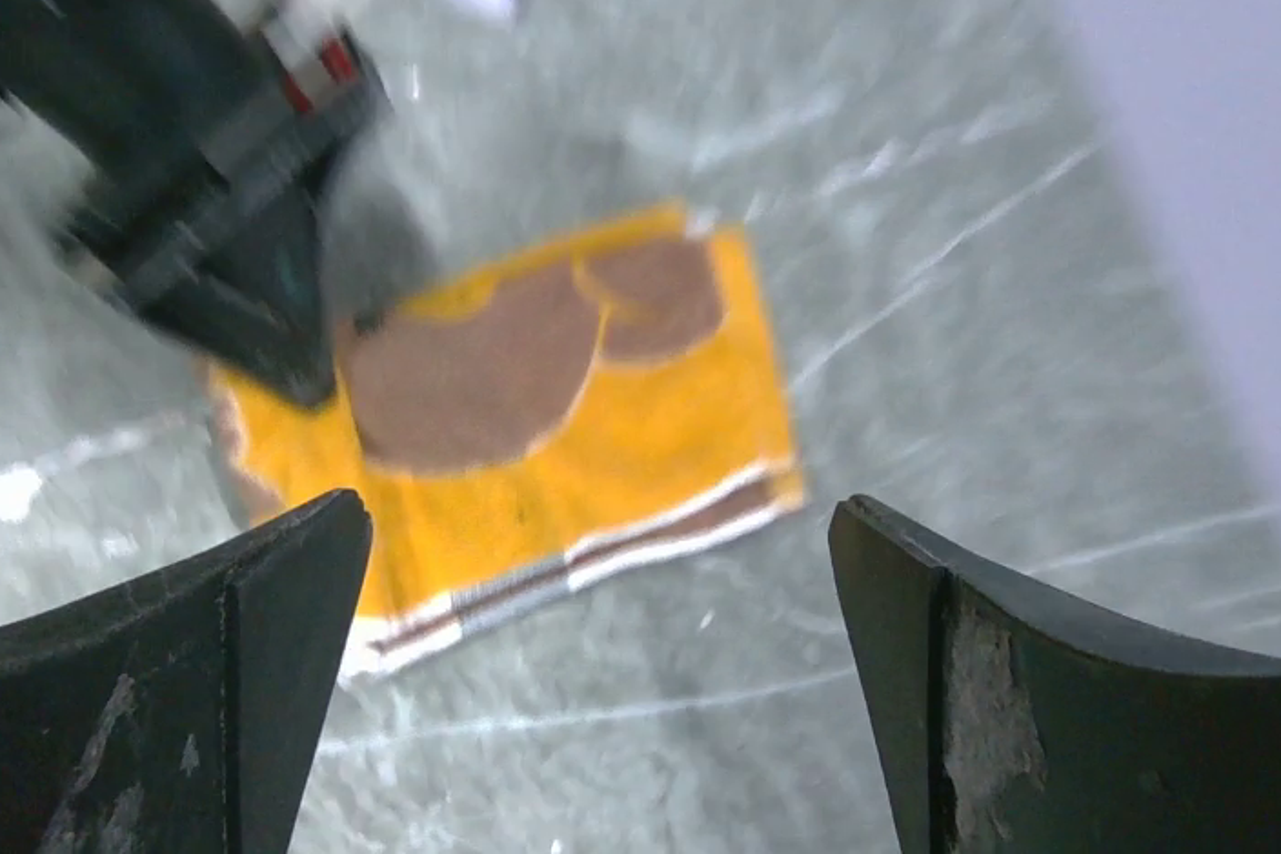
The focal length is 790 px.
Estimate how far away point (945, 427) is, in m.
0.399
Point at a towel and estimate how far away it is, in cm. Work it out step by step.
Location: (552, 430)
Edges: (458, 278), (574, 593)
Span in pixels = sqrt((574 - 458)^2 + (593 - 278)^2) = 336 px
Real span ≈ 13.7 cm
Distance = focal length * real span / span in pixels = 790 * 13.7 / 336 = 32.2 cm
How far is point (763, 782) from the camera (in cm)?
34.2
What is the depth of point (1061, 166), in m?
0.451
